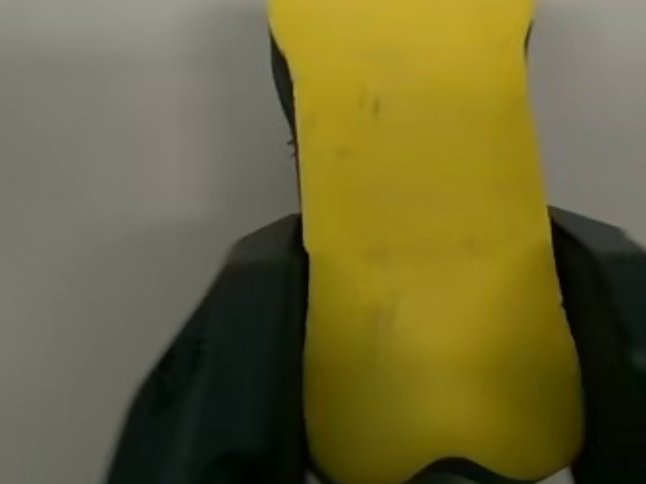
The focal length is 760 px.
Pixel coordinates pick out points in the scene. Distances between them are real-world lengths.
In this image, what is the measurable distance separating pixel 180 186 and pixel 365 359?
0.048m

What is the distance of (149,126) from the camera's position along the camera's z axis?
11.6 centimetres

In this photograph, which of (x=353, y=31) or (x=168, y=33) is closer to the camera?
(x=353, y=31)

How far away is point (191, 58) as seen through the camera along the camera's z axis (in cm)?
11.5

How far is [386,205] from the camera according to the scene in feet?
0.281

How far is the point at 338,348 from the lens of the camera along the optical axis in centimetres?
8.0

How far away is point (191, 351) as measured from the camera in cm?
7.0

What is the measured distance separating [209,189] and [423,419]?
0.053m

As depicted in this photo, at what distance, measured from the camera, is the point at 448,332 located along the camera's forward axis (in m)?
0.081

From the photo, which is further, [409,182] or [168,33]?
[168,33]

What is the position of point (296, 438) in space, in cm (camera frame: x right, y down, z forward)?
(-0.2, 1.8, 7.3)

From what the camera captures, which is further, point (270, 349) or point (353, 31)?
point (353, 31)

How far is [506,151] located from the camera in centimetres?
8.9

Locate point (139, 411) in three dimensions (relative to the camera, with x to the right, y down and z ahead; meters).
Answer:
(-0.016, 0.014, 0.067)

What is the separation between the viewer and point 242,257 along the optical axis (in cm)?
8.1

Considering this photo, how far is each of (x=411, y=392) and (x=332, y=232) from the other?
19mm

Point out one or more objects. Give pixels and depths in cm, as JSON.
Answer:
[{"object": "eraser", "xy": [425, 209], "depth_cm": 8.6}]
